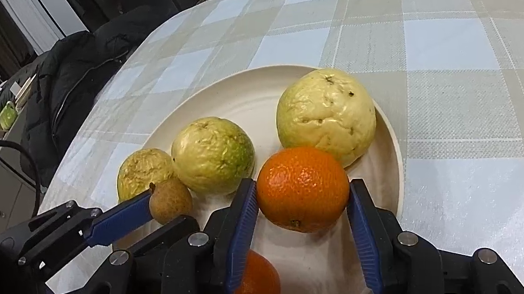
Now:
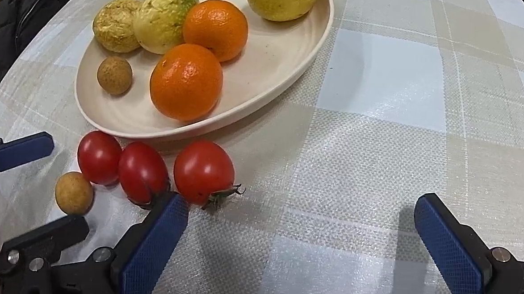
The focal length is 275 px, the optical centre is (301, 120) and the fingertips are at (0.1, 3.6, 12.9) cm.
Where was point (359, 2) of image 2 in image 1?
[423, 103]
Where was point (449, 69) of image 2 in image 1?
out of view
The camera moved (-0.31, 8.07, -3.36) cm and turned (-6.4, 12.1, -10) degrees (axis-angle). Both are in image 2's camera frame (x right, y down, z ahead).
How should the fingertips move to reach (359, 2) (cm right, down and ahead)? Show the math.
Match in image 1: (423, 103)
Lens distortion: too large to triangulate
Estimated depth ≈ 21.5 cm
Right of the camera ≈ 5.0 cm
Down from the camera ≈ -10.1 cm
From the fingertips = (right, down, depth) − fingertips = (5.0, -10.1, 21.5) − (0.1, 3.6, 12.9) = (4.9, -13.7, 8.6) cm
Between the fingers? no
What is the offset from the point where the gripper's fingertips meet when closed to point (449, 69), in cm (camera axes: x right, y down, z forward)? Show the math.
Match in image 1: out of view, so can't triangulate
Estimated depth ≈ 16.7 cm
Right of the camera ≈ 10.2 cm
Down from the camera ≈ -3.6 cm
From the fingertips = (right, down, depth) − fingertips = (10.2, -3.6, 16.7) − (0.1, 3.6, 12.9) = (10.1, -7.2, 3.8) cm
Between the fingers? no
